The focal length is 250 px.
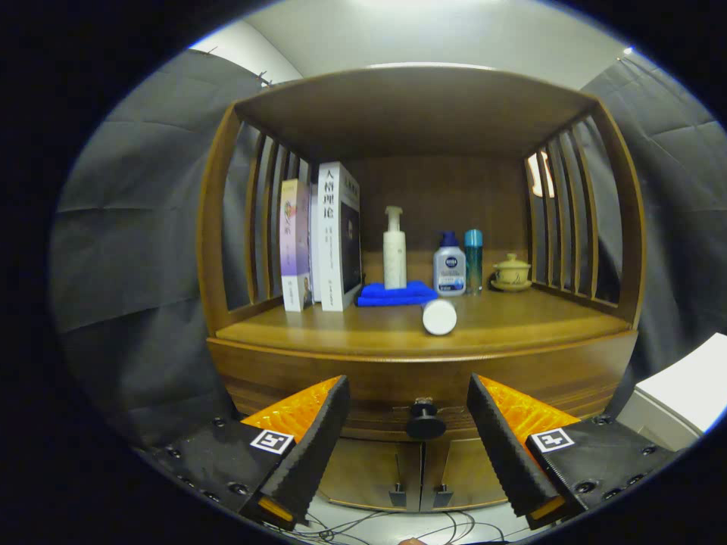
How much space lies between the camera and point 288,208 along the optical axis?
1.319ft

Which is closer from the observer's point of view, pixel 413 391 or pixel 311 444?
pixel 311 444

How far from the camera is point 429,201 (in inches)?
23.11

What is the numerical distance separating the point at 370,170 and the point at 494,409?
653 mm

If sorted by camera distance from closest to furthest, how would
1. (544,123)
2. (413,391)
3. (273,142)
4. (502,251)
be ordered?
(413,391) < (544,123) < (273,142) < (502,251)

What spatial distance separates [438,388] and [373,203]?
21.02 inches

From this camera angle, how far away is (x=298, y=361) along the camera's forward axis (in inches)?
8.98

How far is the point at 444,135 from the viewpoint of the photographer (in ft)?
1.426

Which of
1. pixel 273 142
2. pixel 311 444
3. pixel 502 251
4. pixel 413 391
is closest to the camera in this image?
pixel 311 444

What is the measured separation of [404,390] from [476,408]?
104 mm

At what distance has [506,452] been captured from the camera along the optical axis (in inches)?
2.40

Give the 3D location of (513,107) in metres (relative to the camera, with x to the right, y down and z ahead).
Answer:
(0.229, -0.332, 0.271)

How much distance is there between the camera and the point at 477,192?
0.555 meters

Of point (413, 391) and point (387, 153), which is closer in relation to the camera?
point (413, 391)

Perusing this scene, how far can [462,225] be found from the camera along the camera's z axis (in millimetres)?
569

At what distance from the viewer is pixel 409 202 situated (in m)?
0.599

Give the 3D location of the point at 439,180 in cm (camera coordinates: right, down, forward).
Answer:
(18.4, -27.4, 57.5)

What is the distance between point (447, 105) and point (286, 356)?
1.576 feet

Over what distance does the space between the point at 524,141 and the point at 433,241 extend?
0.363 metres

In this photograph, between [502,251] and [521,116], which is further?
[502,251]

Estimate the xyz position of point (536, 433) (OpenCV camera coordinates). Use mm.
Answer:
(67, 78, 62)

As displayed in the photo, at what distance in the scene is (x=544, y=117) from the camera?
0.881 feet

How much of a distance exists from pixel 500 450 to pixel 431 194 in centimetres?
61.7
